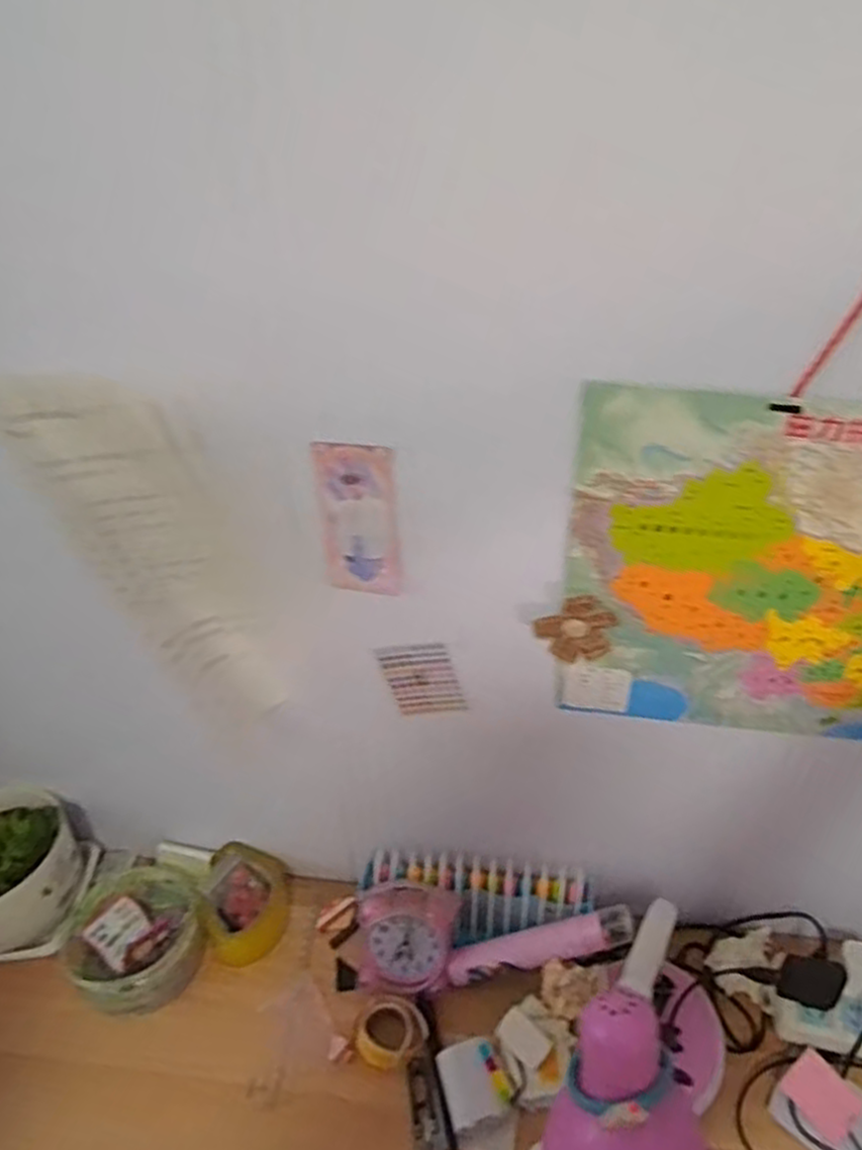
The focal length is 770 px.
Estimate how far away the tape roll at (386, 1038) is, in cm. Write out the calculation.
Edges: (352, 1033), (429, 1033)
True span ≈ 7.2 cm
Span in the image = 429 − 352 = 77 px
Distance from the camera = focal length × true span / span in the image = 770 × 7.2 / 77 = 72.0 cm
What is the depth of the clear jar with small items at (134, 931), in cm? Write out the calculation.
Edges: (133, 867), (133, 1014)
True span ≈ 14.7 cm
Span in the image = 1014 − 867 = 147 px
Distance from the camera = focal length × true span / span in the image = 770 × 14.7 / 147 = 77.0 cm
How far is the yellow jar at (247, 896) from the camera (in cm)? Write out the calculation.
Edges: (241, 842), (241, 967)
True span ≈ 13.1 cm
Span in the image = 967 − 842 = 125 px
Distance from the camera = focal length × true span / span in the image = 770 × 13.1 / 125 = 80.7 cm
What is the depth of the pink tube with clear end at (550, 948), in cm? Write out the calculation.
Edges: (445, 970), (633, 923)
True span ≈ 18.7 cm
Span in the image = √((633 − 445)² + (970 − 923)²) = 194 px
Distance from the camera = focal length × true span / span in the image = 770 × 18.7 / 194 = 74.2 cm
